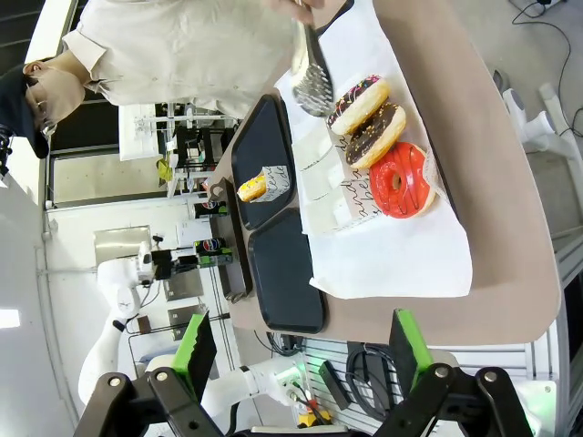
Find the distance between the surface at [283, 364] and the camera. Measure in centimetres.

109.2 cm

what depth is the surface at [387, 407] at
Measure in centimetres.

68.7 cm

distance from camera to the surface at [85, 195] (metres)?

3.918 m

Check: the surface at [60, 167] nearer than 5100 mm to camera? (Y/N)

Y

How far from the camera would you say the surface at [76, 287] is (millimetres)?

3714 mm

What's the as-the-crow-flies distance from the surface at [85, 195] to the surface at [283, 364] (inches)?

161.1 in

